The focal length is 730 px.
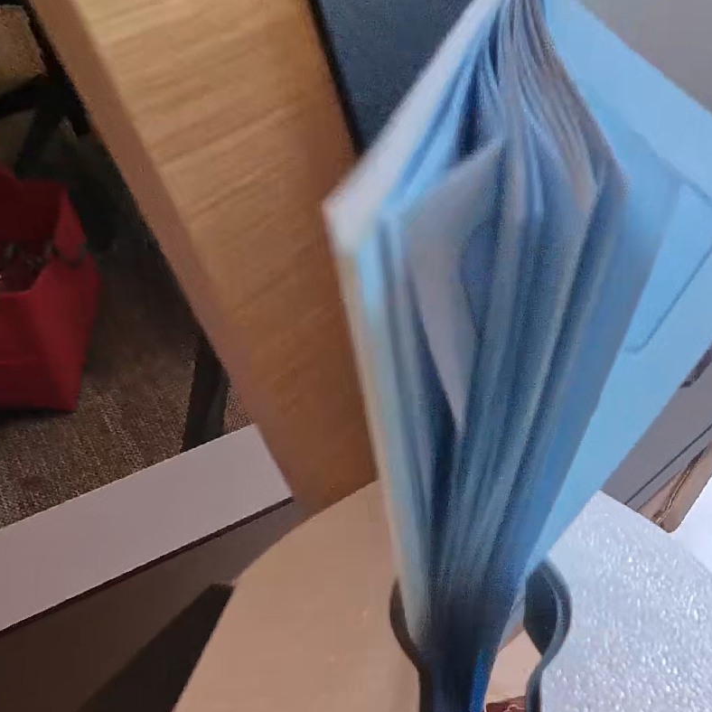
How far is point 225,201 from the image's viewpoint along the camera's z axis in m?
0.106

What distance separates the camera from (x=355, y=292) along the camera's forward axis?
6.8 centimetres

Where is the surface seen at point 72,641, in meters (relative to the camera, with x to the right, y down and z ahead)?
(-0.134, 0.140, 0.353)

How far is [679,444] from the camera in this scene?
0.190 m

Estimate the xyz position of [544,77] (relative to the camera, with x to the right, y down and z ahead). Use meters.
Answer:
(0.023, -0.031, 0.092)

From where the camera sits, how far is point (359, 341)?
0.068 m

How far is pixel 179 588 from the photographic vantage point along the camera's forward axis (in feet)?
1.210

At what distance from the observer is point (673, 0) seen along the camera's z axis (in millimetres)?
144

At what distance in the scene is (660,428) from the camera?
0.183 metres

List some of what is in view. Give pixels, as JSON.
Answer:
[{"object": "open blue instruction booklet", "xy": [517, 233]}]

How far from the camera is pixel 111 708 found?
0.250ft
